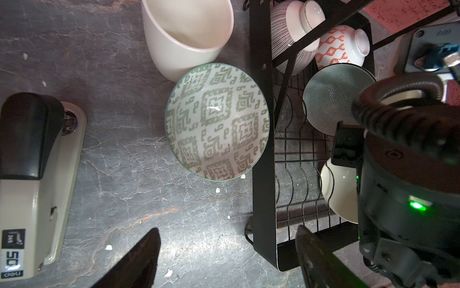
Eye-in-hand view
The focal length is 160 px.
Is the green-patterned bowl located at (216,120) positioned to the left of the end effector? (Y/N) Y.
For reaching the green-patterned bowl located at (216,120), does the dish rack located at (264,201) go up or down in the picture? Up.
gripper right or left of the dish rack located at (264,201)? Left.
